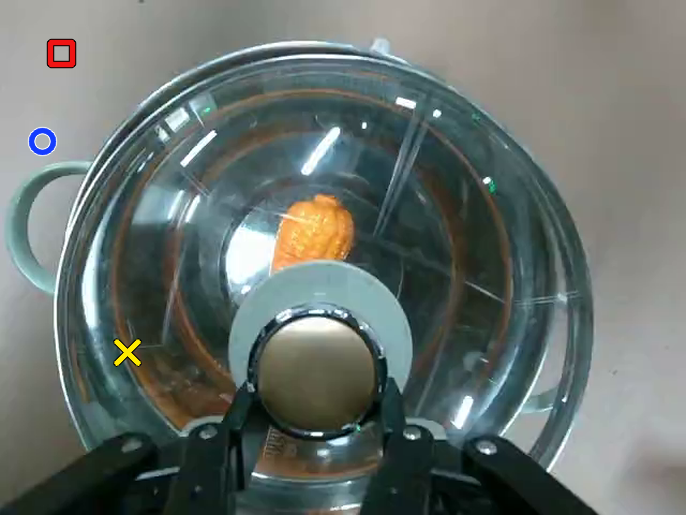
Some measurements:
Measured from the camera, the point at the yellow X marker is 20.4 cm away.
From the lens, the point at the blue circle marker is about 30.8 cm away.
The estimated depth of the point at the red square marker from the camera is 30.1 cm.
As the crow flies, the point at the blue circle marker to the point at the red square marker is 6.5 cm.
